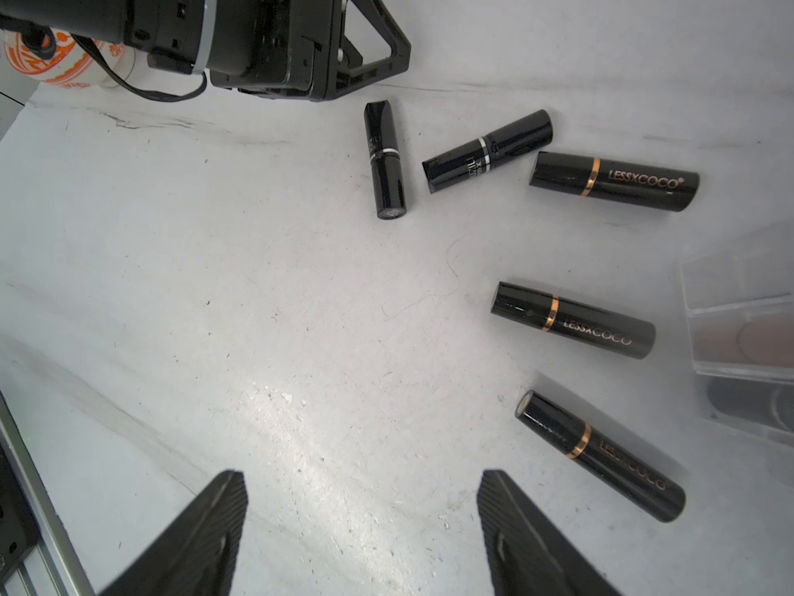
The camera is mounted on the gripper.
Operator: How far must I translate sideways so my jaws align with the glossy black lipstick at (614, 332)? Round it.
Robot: 5 inches right
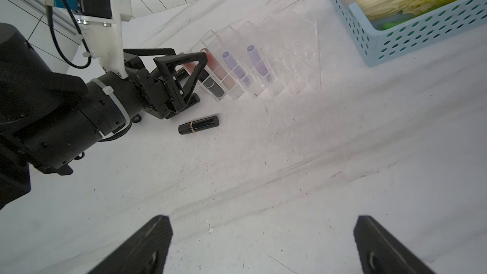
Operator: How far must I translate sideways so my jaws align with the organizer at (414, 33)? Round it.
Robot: 8 inches right
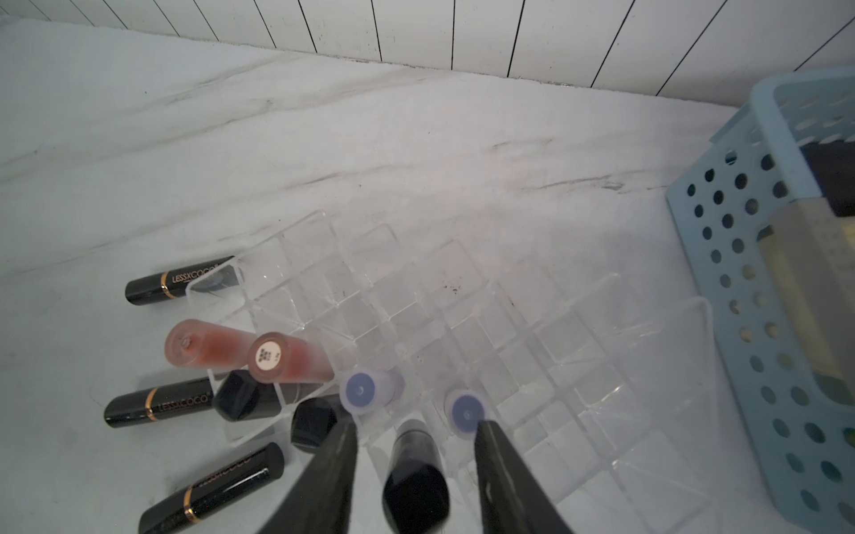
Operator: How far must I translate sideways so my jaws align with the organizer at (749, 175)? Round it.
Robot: 7 inches right
